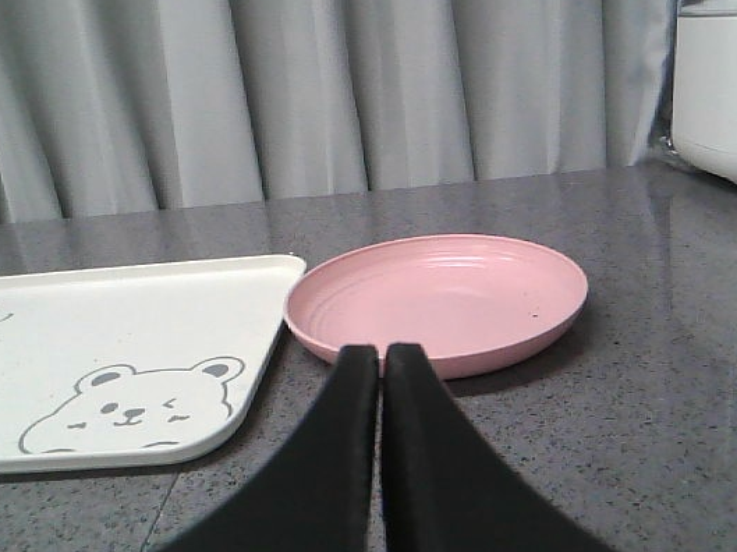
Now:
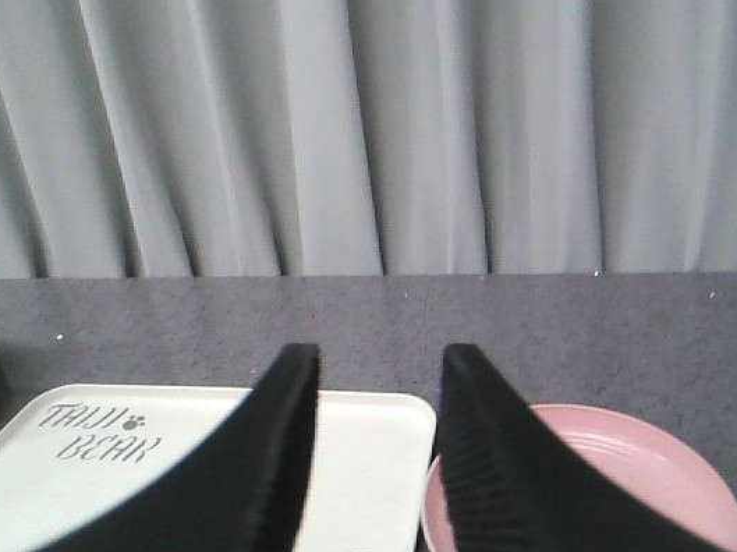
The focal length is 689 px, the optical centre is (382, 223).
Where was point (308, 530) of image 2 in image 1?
[162, 350]
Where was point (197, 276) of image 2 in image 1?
[67, 218]
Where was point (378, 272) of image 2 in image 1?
[259, 199]
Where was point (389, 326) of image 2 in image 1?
[266, 229]
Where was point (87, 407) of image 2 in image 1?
out of view
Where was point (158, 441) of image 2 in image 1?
[10, 315]
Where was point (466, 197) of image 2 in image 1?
[339, 111]
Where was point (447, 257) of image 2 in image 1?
[328, 182]
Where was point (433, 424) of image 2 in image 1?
[303, 270]
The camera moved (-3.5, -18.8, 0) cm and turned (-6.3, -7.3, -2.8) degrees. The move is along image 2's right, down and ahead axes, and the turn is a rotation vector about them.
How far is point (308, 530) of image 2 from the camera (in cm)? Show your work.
Same point in image 1: (162, 350)
Lens distortion: small
With the camera's turn undone = (162, 350) rotated by (6.3, 7.3, 2.8) degrees = (254, 262)
Parallax in y = 262 - 530 = -268 px
Pixels from centre = 262 - 223 = 39 px
Depth = (focal length · move down - pixels from centre · move ahead) / parallax = (689 · (-18.8) - 39 · 0) / (-268) = (-12953.2 - 0) / (-268) = -12953.2 / (-268) = 48.3 cm
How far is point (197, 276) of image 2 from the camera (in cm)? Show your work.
Same point in image 1: (67, 218)
Lens distortion: small
With the camera's turn undone = (67, 218) rotated by (6.3, 7.3, 2.8) degrees = (168, 131)
Parallax in y = 131 - 276 = -145 px
Pixels from centre = 131 - 223 = -92 px
Depth = (focal length · move down - pixels from centre · move ahead) / parallax = (689 · (-18.8) - (-92) · 0) / (-145) = (-12953.2 - 0) / (-145) = -12953.2 / (-145) = 89.3 cm
